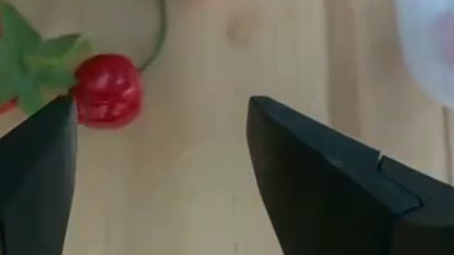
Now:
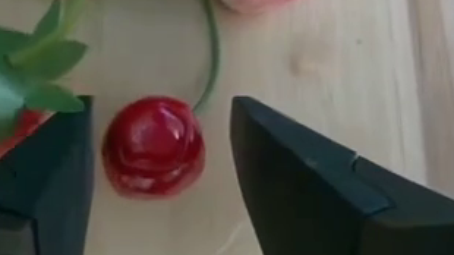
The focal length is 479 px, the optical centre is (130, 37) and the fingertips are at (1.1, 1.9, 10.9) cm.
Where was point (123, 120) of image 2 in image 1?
[84, 70]
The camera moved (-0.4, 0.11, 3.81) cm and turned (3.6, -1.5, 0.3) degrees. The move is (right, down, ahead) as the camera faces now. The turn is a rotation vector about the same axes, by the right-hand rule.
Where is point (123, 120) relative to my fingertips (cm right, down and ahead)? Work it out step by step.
Same point in image 1: (84, 70)
Lens distortion: too large to triangulate
Depth ≈ 10.7 cm
Right of the camera = (x − centre x) × depth ÷ focal length = (123 − 130) × 10.7 ÷ 479 = -0.2 cm
Down from the camera = (y − centre y) × depth ÷ focal length = (120 − 37) × 10.7 ÷ 479 = 1.9 cm
From the fingertips = (right, down, depth) − fingertips = (-0.2, 1.9, 10.7) − (1.1, 1.9, 10.9) = (-1.3, 0.0, -0.2) cm
Between the fingers? yes
